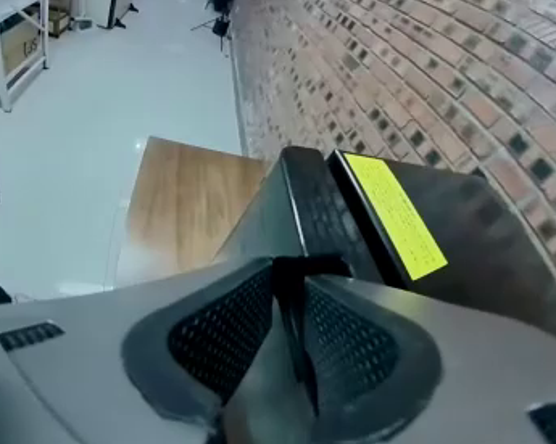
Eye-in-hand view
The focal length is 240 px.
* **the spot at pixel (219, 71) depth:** 94.4 in
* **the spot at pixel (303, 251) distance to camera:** 4.4 in
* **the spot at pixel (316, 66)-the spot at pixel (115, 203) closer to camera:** The spot at pixel (316, 66)
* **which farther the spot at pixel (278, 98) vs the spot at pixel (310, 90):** The spot at pixel (278, 98)
